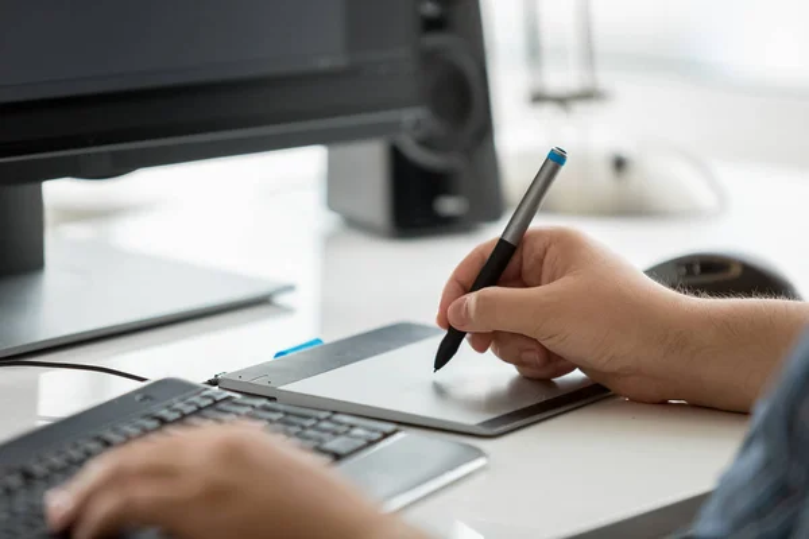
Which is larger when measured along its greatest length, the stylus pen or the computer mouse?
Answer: The stylus pen
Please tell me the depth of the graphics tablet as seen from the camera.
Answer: 1.15 m
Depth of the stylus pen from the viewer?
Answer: 1.20 m
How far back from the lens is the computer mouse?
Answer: 1.28 m
